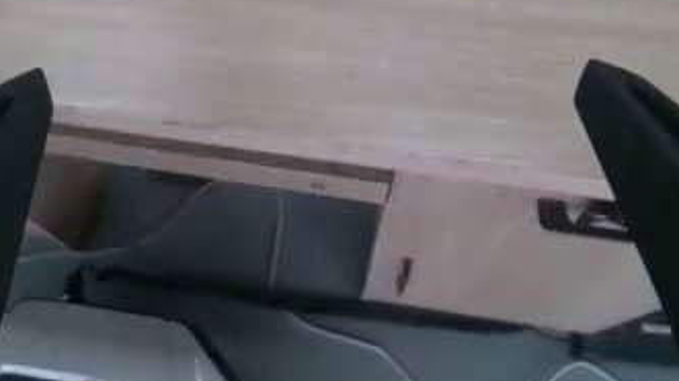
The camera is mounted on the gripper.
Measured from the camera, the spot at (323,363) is 44.7 inches away.
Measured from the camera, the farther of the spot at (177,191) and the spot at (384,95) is the spot at (177,191).
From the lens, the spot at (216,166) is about 21.6 inches away.
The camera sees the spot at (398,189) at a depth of 22.2 inches.
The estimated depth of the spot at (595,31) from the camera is 19.0 inches.
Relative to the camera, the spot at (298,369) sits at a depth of 44.5 inches.
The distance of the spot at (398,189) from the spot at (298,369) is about 25.5 inches.
